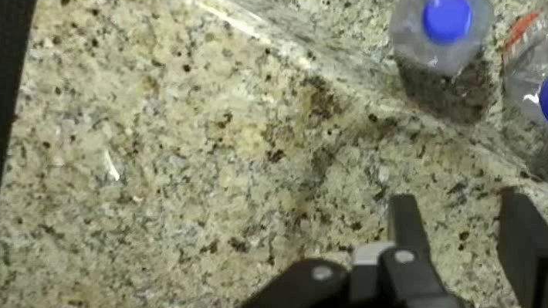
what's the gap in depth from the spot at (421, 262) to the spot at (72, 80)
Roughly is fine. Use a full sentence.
From the camera, the spot at (72, 80) is more distant than the spot at (421, 262) by 39 cm.
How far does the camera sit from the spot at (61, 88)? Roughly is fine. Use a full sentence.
The distance between the lens and the spot at (61, 88) is 52 cm.
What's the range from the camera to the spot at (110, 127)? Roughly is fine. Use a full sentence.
The depth of the spot at (110, 127) is 52 cm.
